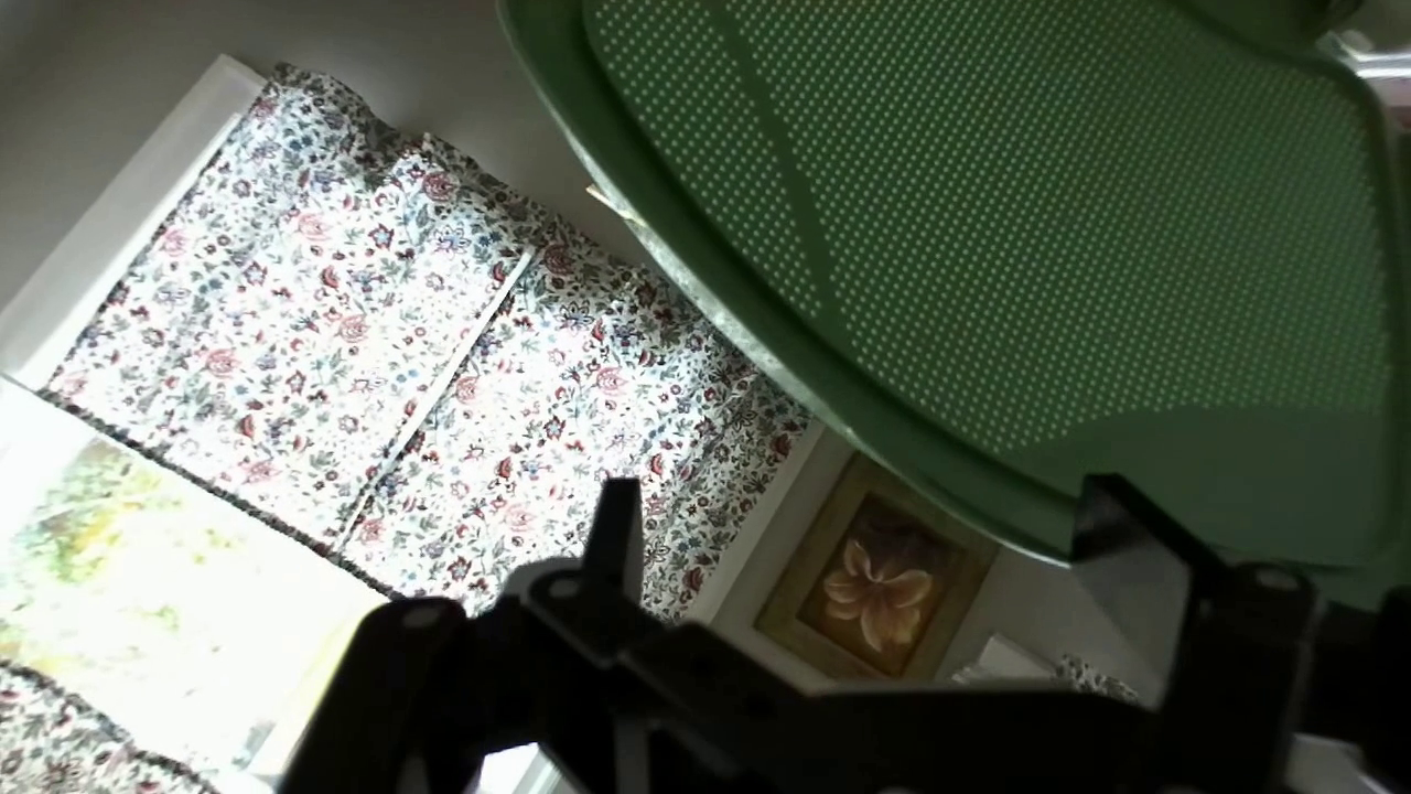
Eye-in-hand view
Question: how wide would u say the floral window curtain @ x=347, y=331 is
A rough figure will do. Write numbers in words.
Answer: seventy-one centimetres

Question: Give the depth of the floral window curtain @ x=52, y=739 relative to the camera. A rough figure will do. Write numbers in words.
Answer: one hundred twenty-six centimetres

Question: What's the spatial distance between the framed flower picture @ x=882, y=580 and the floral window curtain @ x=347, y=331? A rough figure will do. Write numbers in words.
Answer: one hundred three centimetres

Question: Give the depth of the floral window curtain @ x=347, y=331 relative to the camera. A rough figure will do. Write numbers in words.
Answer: one hundred forty-one centimetres

